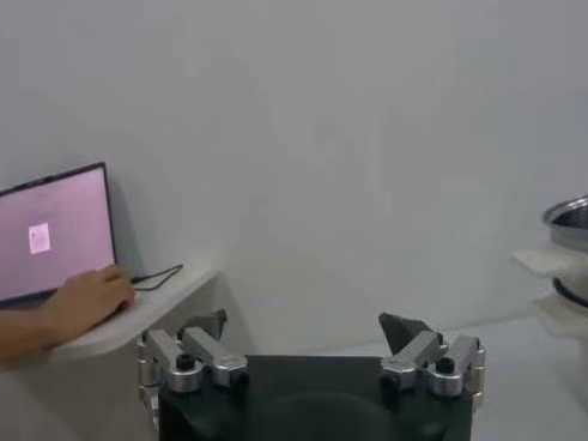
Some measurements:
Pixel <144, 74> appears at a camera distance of 74.8 centimeters.
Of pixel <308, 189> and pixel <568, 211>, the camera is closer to pixel <568, 211>.
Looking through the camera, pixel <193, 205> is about 76.7 centimeters away.
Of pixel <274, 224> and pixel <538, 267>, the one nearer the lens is pixel <538, 267>.
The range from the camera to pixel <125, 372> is 82.9 centimeters.
